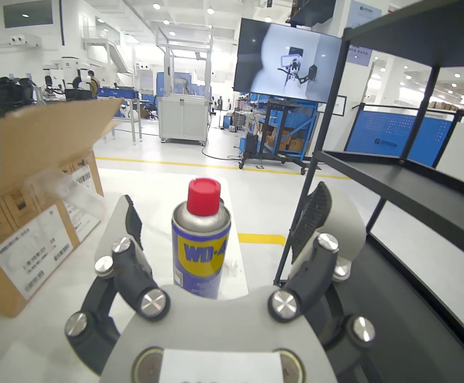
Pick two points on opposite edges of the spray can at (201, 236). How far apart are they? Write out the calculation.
True span ≈ 5.5 cm
Opposite edges: (172, 231), (227, 241)
Apparent span = √((227 - 172)² + (241 - 231)²) = 56 px
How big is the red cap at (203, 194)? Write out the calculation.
True span ≈ 3.7 cm
Opposite edges: (202, 215), (205, 178)
Apparent span = √((205 - 202)² + (215 - 178)²) = 37 px
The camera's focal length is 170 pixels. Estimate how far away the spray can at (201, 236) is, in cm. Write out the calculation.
Depth = focal length × true span / apparent span = 170 × 5.5 / 56 = 16.7 cm
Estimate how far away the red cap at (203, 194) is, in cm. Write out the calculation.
Depth = focal length × true span / apparent span = 170 × 3.7 / 37 = 17.0 cm
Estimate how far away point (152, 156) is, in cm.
274.2
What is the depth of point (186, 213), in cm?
16.8
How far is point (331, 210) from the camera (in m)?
0.08
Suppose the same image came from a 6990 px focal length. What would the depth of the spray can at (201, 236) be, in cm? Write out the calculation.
Depth = focal length × true span / apparent span = 6990 × 5.5 / 56 = 686.5 cm
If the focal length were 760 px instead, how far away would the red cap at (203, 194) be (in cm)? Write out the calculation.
Depth = focal length × true span / apparent span = 760 × 3.7 / 37 = 76.0 cm
